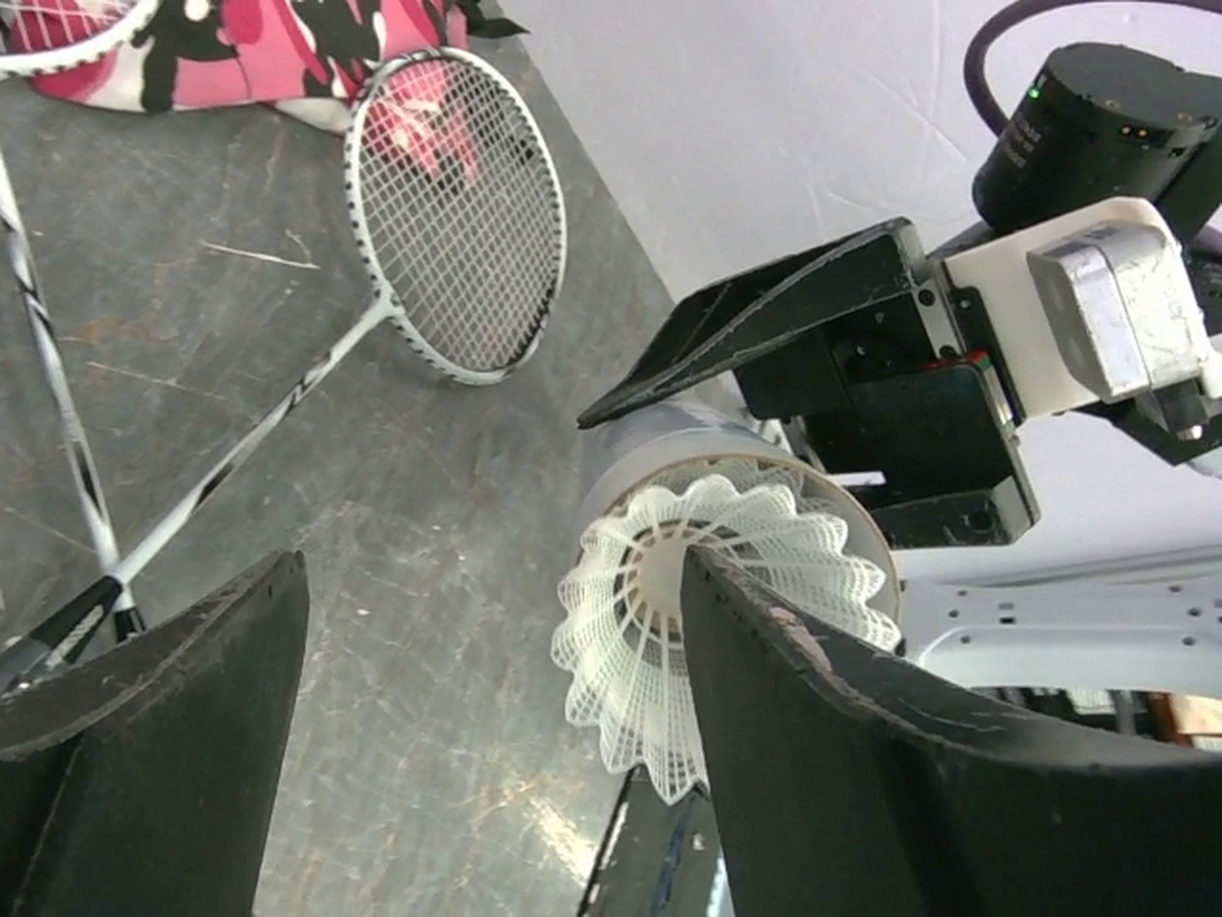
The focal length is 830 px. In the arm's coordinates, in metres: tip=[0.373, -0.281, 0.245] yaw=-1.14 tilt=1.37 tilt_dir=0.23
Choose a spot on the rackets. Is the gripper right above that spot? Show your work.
Rackets: pixel (453, 211)
Spot straight below the gripper: (53, 693)
Error right in the image ≈ 0.173 m
Error up in the image ≈ 0.311 m
Image right, in the arm's axes = (cos(yaw), sin(yaw)) = (cos(-1.14), sin(-1.14)) = (0.418, -0.909)
Image up, in the arm's axes = (-sin(yaw), cos(yaw)) = (0.909, 0.418)
Move = error right · image right + error up · image up = 0.173 · (0.418, -0.909) + 0.311 · (0.909, 0.418) = (0.355, -0.027) m
New position = tip + move = (0.373, -0.281) + (0.355, -0.027) = (0.728, -0.308) m
Distance to move = √(0.355² + (-0.027)²) = 0.356 m
Lined up (within 0.02 m)? 0.356 ≥ 0.02, so no
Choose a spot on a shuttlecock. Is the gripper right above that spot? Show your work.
Shuttlecock: pixel (634, 650)
Spot straight below the gripper: (53, 693)
Error right in the image ≈ 0.055 m
Error up in the image ≈ -0.008 m (measured in the arm's xy plane; from this camera angle, the point appears above the landing spot)
Image right, in the arm's axes = (cos(yaw), sin(yaw)) = (cos(-1.14), sin(-1.14)) = (0.418, -0.909)
Image up, in the arm's axes = (-sin(yaw), cos(yaw)) = (0.909, 0.418)
Move = error right · image right + error up · image up = 0.055 · (0.418, -0.909) + (-0.008) · (0.909, 0.418) = (0.016, -0.053) m
New position = tip + move = (0.373, -0.281) + (0.016, -0.053) = (0.389, -0.334) m
Distance to move = √(0.016² + (-0.053)²) = 0.055 m
Lined up (within 0.02 m)? 0.055 ≥ 0.02, so no
